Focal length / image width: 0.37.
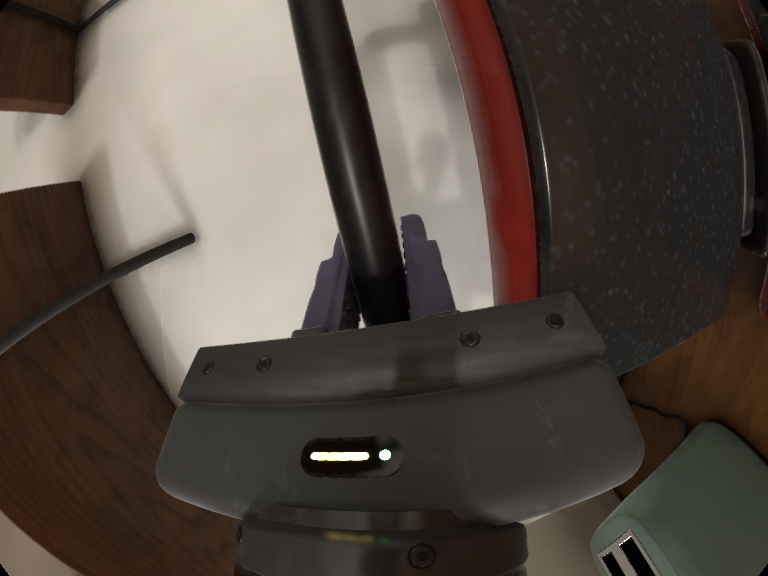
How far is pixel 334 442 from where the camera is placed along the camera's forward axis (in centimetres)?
4.6

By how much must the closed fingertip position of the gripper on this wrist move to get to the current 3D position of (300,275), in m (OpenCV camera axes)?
(-0.074, 0.016, 0.097)

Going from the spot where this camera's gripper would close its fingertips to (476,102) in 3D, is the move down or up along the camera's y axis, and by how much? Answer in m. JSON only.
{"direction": "up", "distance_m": 0.047}

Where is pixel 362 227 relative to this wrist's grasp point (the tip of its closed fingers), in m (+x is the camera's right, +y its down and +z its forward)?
(-0.007, 0.006, -0.053)

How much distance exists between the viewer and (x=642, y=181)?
0.08 m

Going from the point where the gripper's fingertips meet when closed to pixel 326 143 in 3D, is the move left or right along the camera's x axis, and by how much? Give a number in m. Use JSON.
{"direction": "left", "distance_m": 0.019}

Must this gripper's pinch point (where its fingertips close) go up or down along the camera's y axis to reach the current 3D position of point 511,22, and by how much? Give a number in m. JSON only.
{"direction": "up", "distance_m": 0.065}

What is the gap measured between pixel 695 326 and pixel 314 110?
0.25 metres

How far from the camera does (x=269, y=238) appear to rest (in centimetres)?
23.2

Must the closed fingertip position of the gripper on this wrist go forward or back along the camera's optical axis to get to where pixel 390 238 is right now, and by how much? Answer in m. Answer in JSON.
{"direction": "back", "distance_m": 0.048}

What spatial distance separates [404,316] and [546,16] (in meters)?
0.13

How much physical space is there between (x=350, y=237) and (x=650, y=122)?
5.56 inches

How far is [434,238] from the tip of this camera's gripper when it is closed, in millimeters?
112

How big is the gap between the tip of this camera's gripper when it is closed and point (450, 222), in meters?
0.12

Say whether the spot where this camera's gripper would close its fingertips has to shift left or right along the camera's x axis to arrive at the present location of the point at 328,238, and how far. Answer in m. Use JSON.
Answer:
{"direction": "left", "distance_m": 0.047}

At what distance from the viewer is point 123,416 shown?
18.8 centimetres

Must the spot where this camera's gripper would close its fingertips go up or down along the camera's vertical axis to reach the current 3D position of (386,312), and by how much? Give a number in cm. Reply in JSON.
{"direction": "down", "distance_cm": 3.7}

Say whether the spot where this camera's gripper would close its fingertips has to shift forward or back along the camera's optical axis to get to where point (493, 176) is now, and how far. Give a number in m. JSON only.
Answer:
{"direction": "back", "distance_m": 0.047}

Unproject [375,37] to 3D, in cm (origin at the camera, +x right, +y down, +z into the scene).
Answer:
(-0.7, -21.7, 17.9)

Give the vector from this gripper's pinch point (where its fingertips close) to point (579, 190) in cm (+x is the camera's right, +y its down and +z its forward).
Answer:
(7.3, -0.8, -6.7)
